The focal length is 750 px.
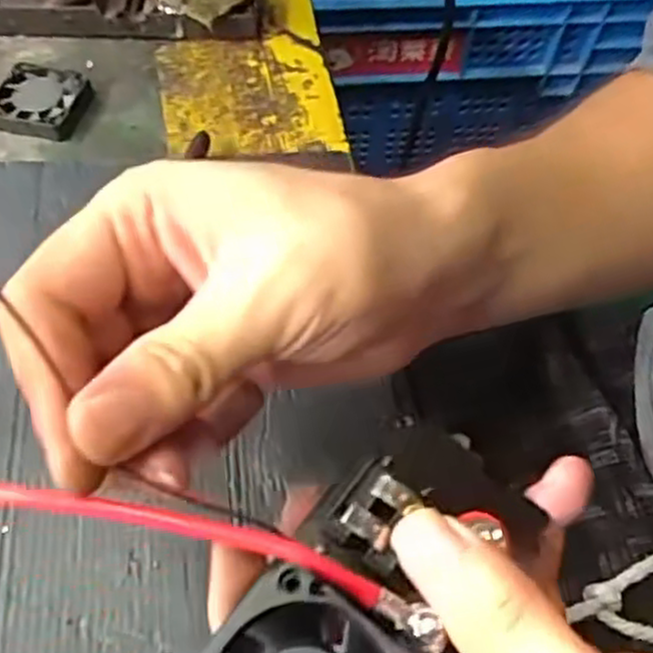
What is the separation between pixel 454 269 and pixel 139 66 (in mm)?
269

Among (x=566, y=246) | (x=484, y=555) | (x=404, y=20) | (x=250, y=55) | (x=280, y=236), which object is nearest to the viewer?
(x=484, y=555)

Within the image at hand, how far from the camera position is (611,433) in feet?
1.219

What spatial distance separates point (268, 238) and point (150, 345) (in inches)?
1.56

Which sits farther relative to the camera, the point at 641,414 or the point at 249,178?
the point at 641,414

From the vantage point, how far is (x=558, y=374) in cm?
39.2

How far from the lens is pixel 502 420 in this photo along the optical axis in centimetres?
40.5

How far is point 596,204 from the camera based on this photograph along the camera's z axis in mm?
268

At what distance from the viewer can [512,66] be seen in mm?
735

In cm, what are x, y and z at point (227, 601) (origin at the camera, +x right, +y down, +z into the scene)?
(-2.2, 6.2, 17.3)

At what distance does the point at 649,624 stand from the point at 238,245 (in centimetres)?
25.9

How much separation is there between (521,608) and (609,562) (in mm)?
219

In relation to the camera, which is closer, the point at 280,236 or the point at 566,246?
the point at 280,236

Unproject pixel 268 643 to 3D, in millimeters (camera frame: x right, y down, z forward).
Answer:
(-12, 64, 155)

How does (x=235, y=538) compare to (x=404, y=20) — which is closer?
(x=235, y=538)

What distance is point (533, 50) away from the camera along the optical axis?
0.718 metres

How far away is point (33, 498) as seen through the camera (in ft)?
0.559

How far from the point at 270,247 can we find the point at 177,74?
256 millimetres

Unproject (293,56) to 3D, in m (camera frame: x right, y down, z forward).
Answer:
(-0.018, -0.150, 0.412)

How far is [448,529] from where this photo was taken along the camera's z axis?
6.73 inches

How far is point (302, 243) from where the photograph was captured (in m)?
0.186

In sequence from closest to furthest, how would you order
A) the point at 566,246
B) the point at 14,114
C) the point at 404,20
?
the point at 566,246 < the point at 14,114 < the point at 404,20

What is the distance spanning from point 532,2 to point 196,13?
387 millimetres
